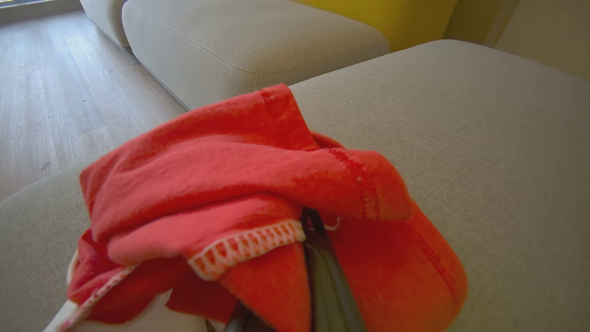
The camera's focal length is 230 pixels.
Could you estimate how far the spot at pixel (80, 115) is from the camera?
0.935 meters
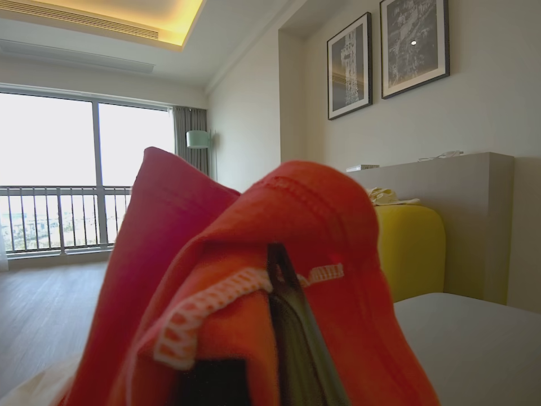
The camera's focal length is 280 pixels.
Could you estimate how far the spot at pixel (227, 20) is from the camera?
2.505 meters
